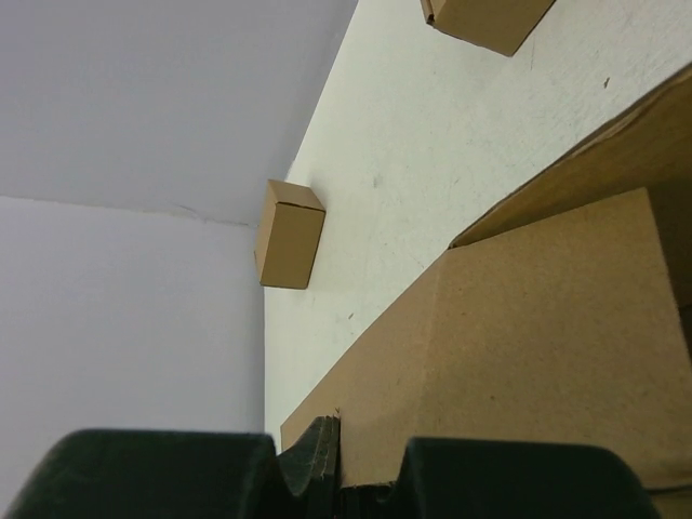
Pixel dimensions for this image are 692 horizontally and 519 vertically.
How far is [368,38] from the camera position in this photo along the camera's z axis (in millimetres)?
421

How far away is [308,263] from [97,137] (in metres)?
0.447

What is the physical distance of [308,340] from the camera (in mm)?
505

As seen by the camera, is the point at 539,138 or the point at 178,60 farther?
the point at 178,60

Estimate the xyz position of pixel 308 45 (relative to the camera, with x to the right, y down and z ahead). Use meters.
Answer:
(-0.049, -0.299, 0.596)

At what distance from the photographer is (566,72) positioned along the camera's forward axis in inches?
7.32

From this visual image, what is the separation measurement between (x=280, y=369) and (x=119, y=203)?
0.495m

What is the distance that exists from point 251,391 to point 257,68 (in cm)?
54.5

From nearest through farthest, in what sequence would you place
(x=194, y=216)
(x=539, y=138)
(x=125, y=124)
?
(x=539, y=138) < (x=125, y=124) < (x=194, y=216)

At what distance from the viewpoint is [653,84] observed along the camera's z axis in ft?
0.488

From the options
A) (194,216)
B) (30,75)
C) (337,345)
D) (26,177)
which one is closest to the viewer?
(337,345)

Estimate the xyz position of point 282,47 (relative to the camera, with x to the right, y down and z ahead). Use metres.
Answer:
(-0.085, -0.295, 0.592)

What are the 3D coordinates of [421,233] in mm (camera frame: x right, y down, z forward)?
(52, -17, 289)

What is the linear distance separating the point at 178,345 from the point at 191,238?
0.756 ft

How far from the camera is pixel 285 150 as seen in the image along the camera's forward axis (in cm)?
77.3

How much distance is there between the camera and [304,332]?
1.734ft

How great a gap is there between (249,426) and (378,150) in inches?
22.50

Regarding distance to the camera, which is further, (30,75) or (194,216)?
(194,216)

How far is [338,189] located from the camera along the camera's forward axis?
1.501 ft

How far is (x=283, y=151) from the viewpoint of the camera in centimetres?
77.6

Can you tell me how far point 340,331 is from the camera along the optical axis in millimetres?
412

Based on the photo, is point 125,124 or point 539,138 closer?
point 539,138

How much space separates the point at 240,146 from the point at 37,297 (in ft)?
1.421
